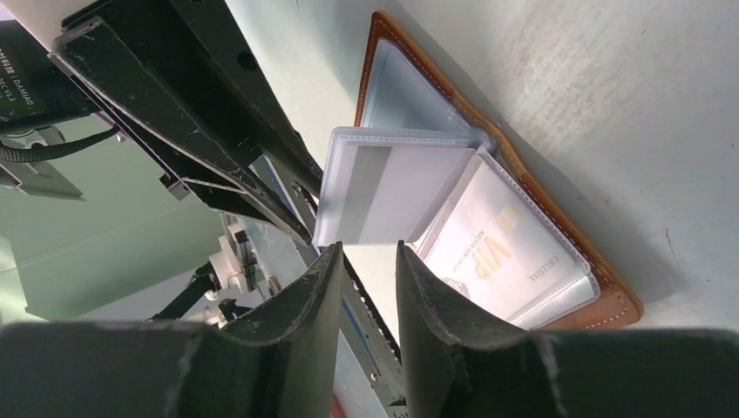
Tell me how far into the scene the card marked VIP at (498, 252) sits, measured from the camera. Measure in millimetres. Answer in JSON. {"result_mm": 152}
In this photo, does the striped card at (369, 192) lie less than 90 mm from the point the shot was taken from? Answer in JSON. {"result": false}
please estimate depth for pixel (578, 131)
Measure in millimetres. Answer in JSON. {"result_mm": 117}
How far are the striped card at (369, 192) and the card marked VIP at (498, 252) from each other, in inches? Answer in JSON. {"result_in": 2.3}
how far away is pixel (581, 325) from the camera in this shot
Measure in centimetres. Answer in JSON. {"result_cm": 13.1}
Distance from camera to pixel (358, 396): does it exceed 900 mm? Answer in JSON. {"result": false}
